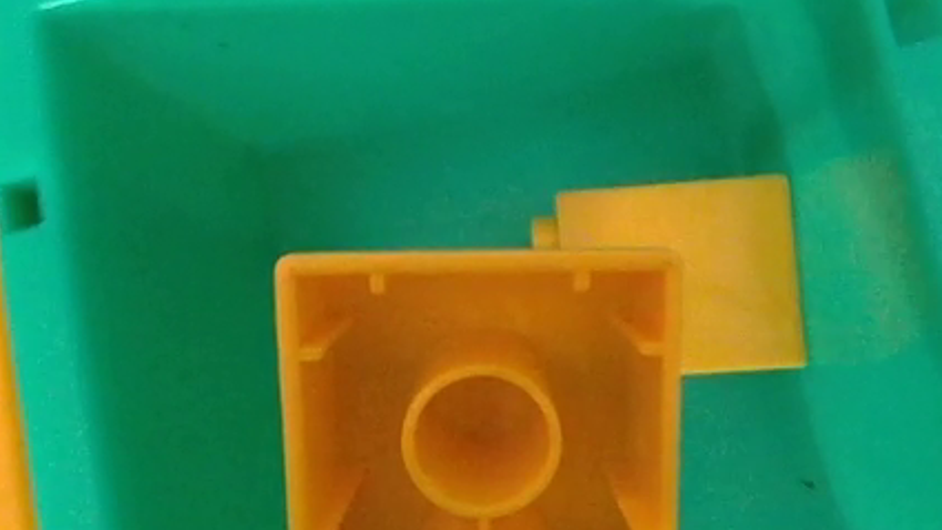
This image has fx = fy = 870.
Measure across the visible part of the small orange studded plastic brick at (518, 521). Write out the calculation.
True span ≈ 3.2 cm
Opposite edges: (291, 521), (674, 521)
Span in the image = 674 - 291 = 383 px
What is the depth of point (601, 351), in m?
0.083
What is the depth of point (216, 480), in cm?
13.1
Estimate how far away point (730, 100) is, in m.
0.168
